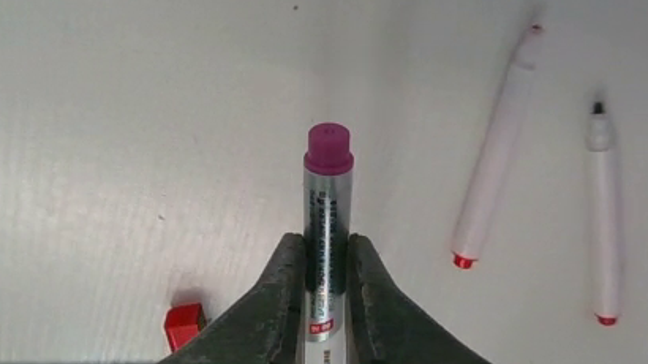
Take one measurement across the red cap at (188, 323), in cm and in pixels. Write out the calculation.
True size ≈ 1.5 cm
Edge pixels: (164, 332), (206, 318)
Apparent size = √((206 − 164)² + (332 − 318)²) = 44 px
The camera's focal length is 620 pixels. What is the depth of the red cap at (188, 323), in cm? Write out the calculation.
Depth = focal length × true size ÷ apparent size = 620 × 1.5 ÷ 44 = 21.1 cm
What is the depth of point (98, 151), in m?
0.195
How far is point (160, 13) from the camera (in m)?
0.181
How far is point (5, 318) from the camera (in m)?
0.215
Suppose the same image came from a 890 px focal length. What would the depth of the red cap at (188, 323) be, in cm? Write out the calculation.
Depth = focal length × true size ÷ apparent size = 890 × 1.5 ÷ 44 = 30.3 cm
